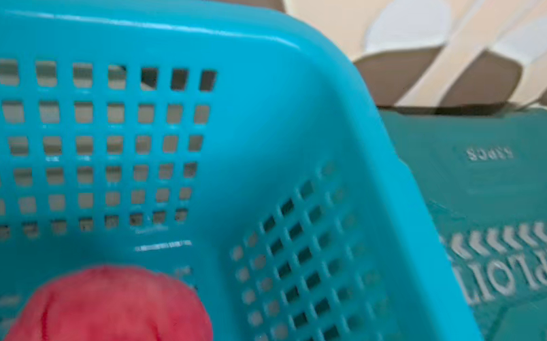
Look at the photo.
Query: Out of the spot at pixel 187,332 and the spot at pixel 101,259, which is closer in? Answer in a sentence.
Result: The spot at pixel 187,332 is nearer.
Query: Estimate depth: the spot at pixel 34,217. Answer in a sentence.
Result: It's about 183 millimetres away.
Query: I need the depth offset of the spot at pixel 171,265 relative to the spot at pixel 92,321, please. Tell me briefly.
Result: By about 88 millimetres.
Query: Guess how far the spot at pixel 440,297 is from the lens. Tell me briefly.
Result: Around 138 millimetres.
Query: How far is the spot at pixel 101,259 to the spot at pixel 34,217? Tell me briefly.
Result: Around 36 millimetres.
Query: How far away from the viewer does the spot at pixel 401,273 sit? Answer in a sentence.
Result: Its depth is about 144 millimetres.
